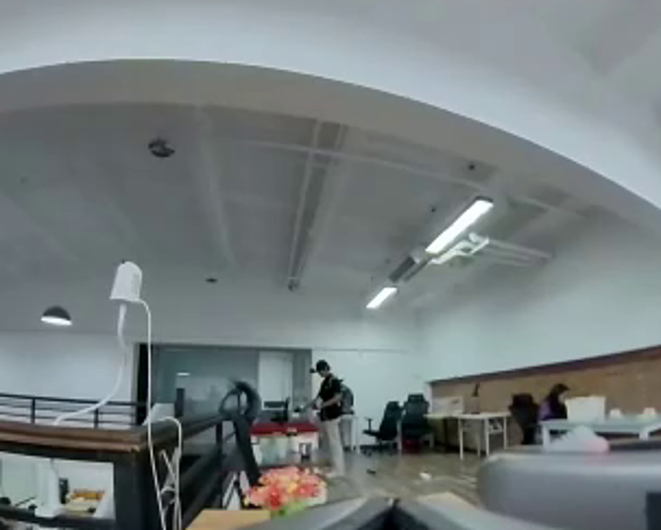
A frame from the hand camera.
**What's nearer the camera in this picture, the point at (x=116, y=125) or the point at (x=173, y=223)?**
The point at (x=116, y=125)

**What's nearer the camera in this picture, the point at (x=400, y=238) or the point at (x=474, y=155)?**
The point at (x=474, y=155)

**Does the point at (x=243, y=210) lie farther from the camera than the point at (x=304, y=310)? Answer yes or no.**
No

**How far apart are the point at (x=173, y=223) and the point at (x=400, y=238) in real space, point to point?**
3.08m

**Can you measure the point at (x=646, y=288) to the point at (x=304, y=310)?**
4.79m

